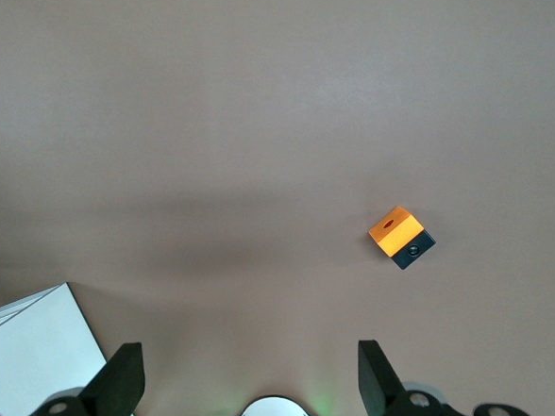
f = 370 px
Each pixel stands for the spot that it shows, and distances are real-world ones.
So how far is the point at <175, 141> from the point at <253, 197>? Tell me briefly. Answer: Just about 0.168 m.
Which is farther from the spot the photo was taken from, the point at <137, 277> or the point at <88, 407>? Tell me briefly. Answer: Farther: the point at <137, 277>
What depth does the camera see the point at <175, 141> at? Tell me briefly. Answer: 0.638 m, roughly.
